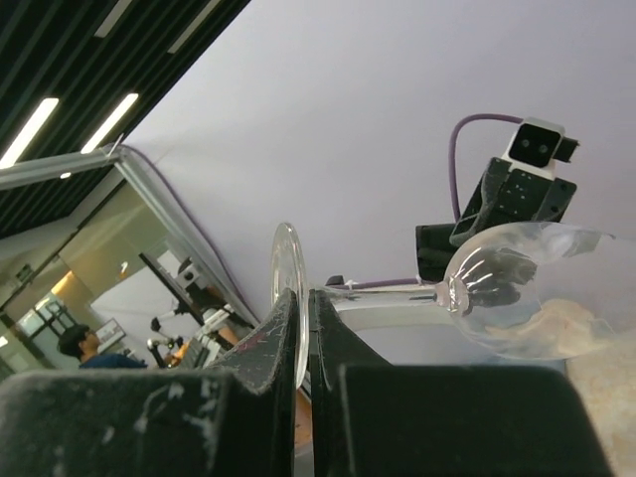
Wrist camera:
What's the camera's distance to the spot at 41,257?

14.0 feet

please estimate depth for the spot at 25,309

14.6 feet

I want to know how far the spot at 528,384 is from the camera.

0.1 feet

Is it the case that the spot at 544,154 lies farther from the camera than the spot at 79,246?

No

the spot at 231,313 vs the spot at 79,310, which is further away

The spot at 79,310

